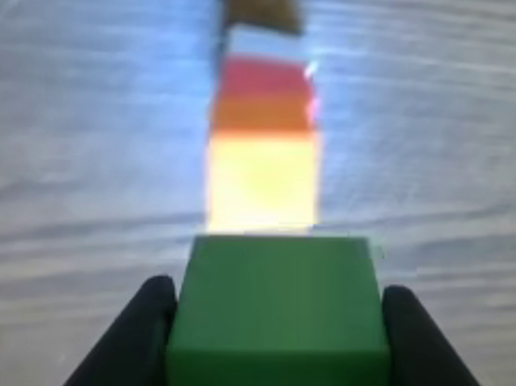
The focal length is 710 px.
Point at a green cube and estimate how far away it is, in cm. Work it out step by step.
Position in the image: (275, 343)
Edge pixels: (167, 359), (387, 359)
Size in pixels = 387 - 167 = 220 px
True size ~ 2.4 cm
Depth = focal length * true size / size in pixels = 710 * 2.4 / 220 = 7.7 cm
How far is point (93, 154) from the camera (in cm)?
24.7
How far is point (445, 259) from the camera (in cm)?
27.4
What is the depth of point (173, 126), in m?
0.245
